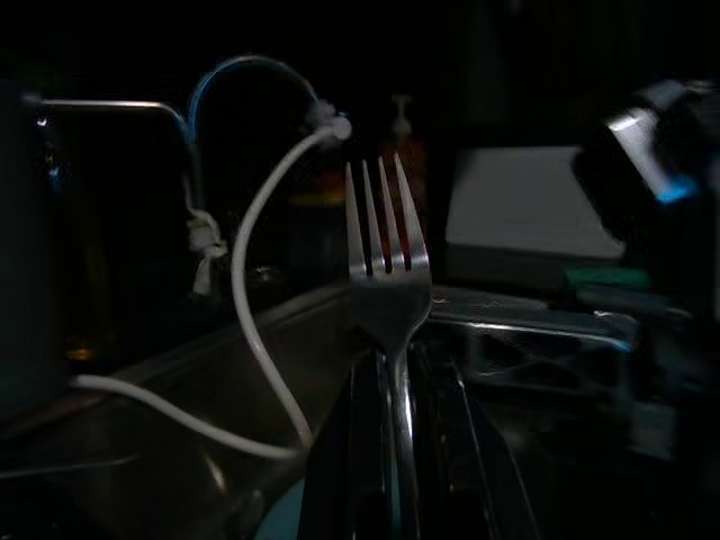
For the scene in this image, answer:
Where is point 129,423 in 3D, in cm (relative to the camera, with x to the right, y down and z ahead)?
(-20.3, 13.9, 40.3)

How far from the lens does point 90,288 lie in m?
0.425

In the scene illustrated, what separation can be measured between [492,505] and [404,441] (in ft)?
0.064

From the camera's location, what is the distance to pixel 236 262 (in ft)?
1.415

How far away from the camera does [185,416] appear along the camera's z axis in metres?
0.436

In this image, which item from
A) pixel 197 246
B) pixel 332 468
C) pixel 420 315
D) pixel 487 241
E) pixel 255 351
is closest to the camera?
pixel 332 468

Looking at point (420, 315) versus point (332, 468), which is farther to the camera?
point (420, 315)

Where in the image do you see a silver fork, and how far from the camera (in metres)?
(389,263), 0.123 metres

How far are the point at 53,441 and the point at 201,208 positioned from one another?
0.916 ft

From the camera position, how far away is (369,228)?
131 mm

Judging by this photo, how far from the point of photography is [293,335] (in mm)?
572

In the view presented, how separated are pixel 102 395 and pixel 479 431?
16.75 inches

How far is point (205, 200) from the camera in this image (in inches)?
20.95

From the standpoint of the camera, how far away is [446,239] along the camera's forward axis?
906 mm

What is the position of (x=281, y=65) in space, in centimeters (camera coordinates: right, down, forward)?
(-8.9, -24.3, 53.4)

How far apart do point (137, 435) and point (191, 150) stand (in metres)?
0.306

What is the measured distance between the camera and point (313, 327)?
606 mm

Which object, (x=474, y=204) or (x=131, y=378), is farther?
(x=474, y=204)
